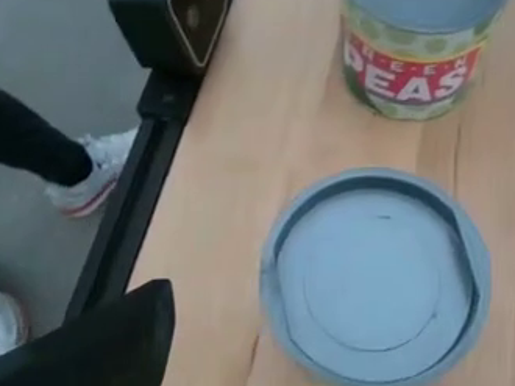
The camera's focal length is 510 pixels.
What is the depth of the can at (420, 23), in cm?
18.4
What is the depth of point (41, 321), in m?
1.02
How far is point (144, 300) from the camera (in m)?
0.09
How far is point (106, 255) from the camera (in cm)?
20.7
